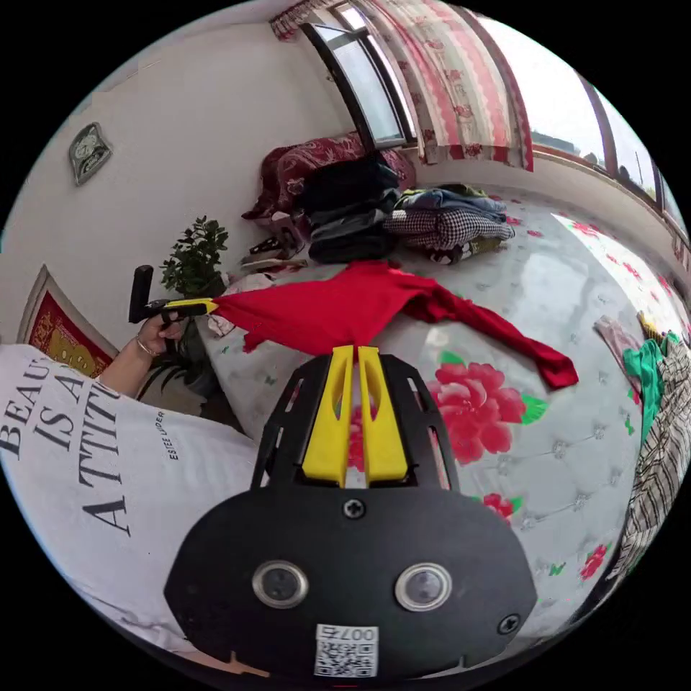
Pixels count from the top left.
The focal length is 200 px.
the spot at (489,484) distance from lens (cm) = 24.7
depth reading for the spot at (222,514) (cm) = 3.9
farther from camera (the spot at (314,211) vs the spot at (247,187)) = spot at (247,187)
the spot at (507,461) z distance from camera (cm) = 25.6
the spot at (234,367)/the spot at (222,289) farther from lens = spot at (222,289)
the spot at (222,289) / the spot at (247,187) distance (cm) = 93.4
